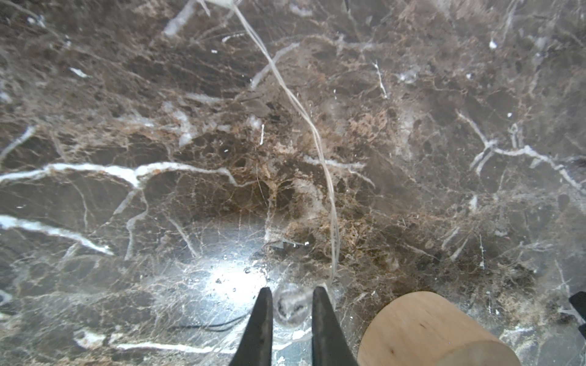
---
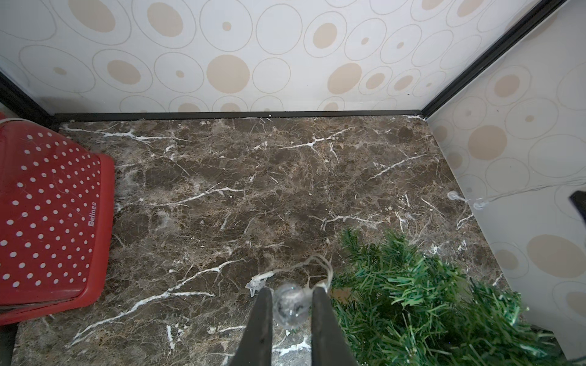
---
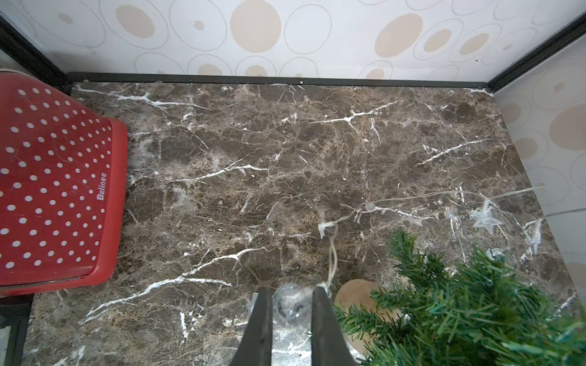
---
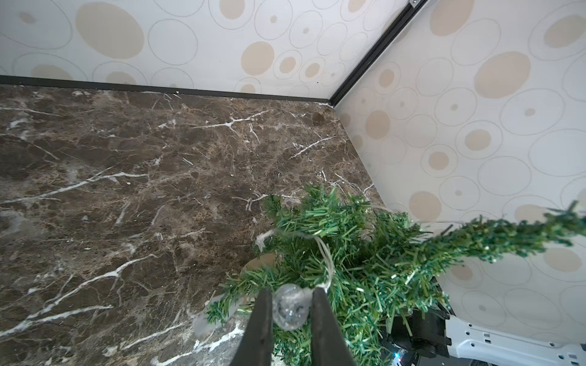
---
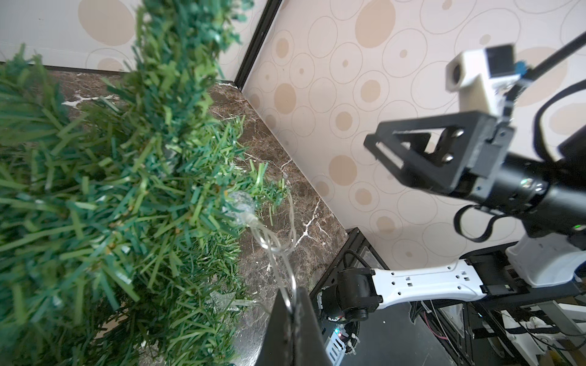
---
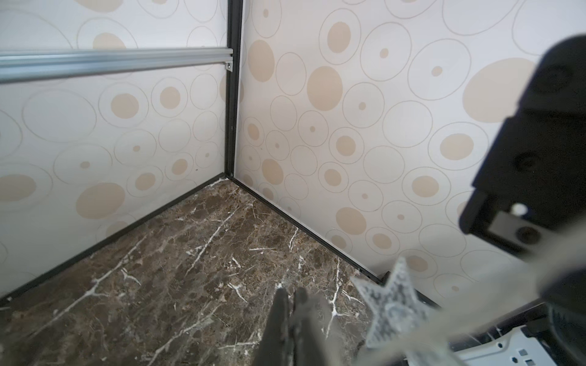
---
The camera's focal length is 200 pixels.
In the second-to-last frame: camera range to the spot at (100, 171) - 3 inches
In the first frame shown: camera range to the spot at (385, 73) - 6 inches
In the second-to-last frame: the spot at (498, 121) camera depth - 6 inches
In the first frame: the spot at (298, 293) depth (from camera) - 6 inches
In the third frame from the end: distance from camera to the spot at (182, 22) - 18 inches
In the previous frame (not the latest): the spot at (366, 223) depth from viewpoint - 29 inches
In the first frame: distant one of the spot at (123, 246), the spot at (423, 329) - The spot at (423, 329)
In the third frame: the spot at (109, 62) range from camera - 17 inches
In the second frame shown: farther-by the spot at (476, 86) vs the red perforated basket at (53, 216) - 15 inches
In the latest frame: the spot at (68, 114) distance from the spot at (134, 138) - 5 inches
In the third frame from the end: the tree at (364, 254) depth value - 8 inches
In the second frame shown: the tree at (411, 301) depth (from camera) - 7 inches
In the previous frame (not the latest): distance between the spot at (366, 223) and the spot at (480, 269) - 14 inches
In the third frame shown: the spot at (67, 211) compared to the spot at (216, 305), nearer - The spot at (67, 211)
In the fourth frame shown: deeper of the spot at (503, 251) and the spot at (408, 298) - The spot at (408, 298)
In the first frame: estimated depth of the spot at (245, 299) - 6 inches
